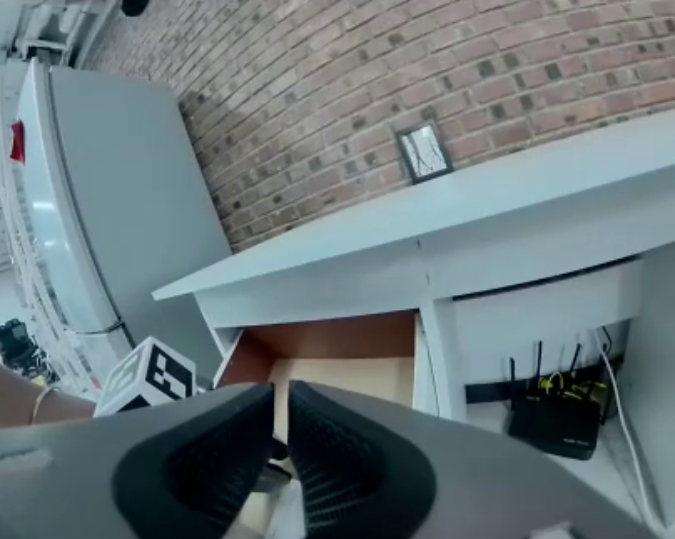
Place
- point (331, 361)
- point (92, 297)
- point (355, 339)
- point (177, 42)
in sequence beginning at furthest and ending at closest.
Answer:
point (177, 42) > point (92, 297) > point (331, 361) > point (355, 339)

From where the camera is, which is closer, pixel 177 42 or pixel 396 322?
pixel 396 322

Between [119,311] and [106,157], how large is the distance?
455 millimetres

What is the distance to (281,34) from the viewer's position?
0.64 metres

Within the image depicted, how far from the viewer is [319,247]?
18.1 centimetres

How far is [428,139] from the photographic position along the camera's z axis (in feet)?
2.09

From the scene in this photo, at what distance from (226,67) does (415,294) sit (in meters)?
1.04

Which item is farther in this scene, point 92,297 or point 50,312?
point 50,312

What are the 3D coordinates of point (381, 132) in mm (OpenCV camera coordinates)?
(138, -387, 682)

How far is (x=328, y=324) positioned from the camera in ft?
1.16

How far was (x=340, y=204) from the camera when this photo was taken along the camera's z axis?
0.80 meters

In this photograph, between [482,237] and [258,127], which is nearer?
[482,237]

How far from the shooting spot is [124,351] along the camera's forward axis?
507 millimetres

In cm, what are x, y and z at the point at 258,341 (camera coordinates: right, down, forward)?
(-13.7, 12.9, 42.3)

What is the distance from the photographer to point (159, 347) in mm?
191

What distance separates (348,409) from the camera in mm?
88

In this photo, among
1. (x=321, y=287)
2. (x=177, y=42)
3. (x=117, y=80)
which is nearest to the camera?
(x=321, y=287)

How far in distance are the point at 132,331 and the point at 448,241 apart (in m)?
0.73

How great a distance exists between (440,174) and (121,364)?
29.62 inches

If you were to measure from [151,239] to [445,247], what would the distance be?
0.76 meters

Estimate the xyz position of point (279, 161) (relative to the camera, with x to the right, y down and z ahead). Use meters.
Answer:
(-0.187, -0.374, 0.806)

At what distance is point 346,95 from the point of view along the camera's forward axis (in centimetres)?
67.0

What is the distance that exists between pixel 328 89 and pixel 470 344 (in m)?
0.76
